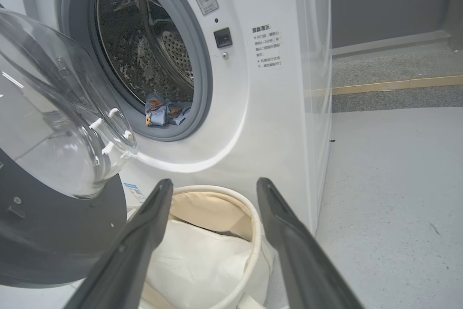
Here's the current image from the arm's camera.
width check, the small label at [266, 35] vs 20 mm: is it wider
Yes.
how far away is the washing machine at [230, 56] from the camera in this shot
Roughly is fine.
30 cm.
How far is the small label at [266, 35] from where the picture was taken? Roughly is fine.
The camera is 24 cm from the small label at [266, 35].
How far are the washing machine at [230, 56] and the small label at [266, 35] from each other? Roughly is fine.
My estimate is 6 cm.
